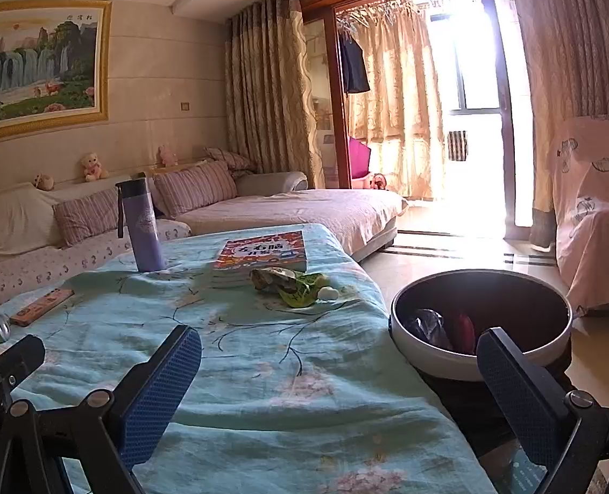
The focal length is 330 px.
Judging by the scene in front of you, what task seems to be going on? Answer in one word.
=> Tidying
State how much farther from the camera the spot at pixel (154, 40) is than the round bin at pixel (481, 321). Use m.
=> 1.962 m, approximately.
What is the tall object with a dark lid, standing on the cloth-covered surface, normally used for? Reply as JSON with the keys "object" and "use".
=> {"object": "bottle", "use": "holding drinks"}
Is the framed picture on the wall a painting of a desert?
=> No, the framed picture shows a landscape with waterfalls.
